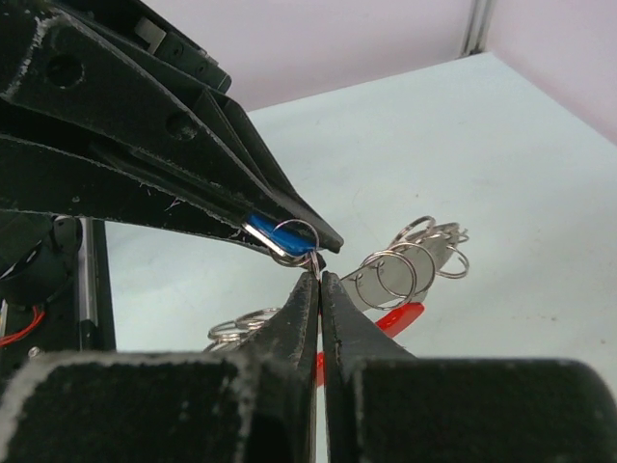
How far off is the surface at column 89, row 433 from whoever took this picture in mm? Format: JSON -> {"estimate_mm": 31}
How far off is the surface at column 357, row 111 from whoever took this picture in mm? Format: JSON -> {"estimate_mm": 657}
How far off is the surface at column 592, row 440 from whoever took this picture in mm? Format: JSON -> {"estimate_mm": 29}
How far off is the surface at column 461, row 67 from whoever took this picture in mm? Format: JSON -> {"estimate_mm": 723}
